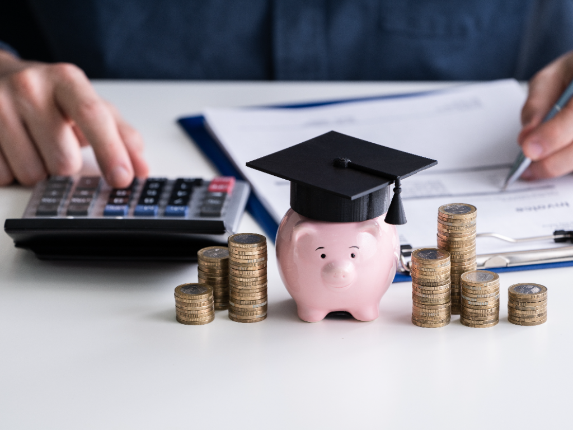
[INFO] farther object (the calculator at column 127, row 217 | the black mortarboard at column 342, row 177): The calculator
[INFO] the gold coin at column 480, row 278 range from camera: 57 cm
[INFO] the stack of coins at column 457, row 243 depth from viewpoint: 58 cm
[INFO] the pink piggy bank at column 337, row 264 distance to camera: 55 cm
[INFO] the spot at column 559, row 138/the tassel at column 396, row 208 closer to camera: The tassel at column 396, row 208
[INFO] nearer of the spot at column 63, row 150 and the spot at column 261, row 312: The spot at column 261, row 312
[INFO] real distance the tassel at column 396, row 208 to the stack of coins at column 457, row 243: 6 cm
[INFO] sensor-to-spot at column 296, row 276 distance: 56 cm
